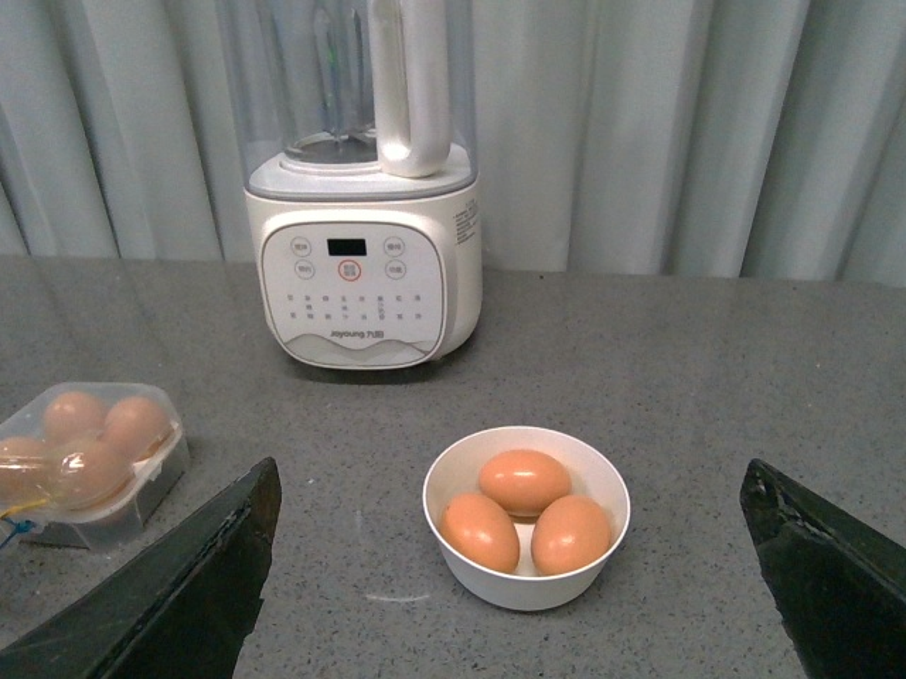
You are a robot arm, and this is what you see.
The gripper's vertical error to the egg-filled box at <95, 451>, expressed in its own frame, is 6.2 in down.
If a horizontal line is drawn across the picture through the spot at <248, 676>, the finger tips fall above it.
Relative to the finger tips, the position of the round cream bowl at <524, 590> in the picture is lower.
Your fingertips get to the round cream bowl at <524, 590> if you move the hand 1.1 in to the right, 7.3 in down and 4.4 in forward.
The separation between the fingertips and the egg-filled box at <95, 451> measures 13.2 in.
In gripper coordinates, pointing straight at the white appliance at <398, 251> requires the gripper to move down.
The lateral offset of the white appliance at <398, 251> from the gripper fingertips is 2.0 in to the left.
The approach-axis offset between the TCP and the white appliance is 13.2 in.
